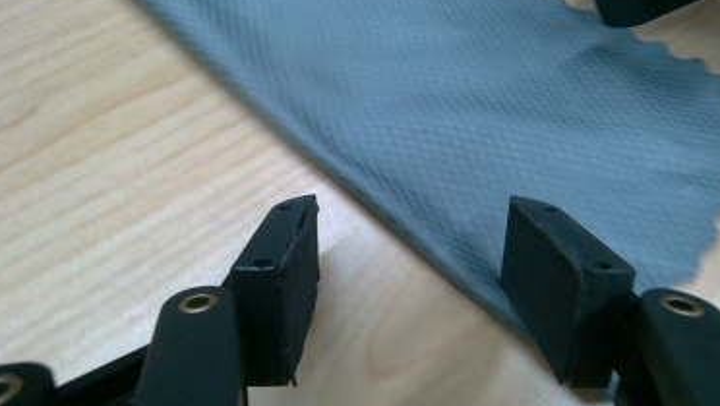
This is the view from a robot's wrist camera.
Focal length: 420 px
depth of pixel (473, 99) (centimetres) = 13.5
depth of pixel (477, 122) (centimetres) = 13.0
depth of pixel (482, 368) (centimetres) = 9.6
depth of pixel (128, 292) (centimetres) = 10.6
